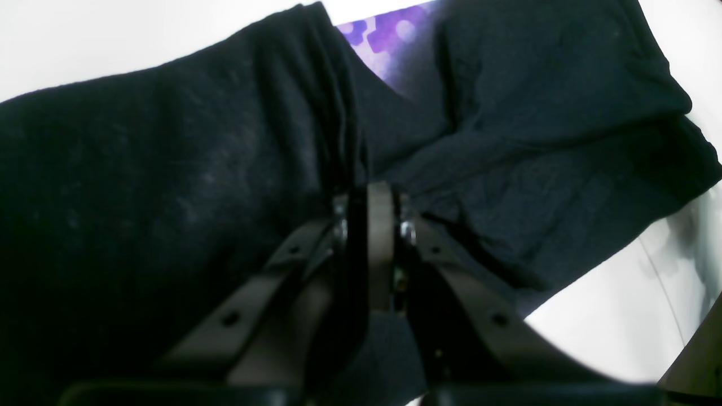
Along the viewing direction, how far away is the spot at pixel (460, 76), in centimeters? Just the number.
18.1

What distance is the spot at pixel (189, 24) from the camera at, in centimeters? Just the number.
14.8

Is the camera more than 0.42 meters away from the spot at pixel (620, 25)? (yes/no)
no

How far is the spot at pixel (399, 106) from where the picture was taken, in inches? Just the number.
6.8

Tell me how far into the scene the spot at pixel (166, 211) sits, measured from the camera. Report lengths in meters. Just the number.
0.129

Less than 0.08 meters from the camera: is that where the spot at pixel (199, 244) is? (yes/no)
no

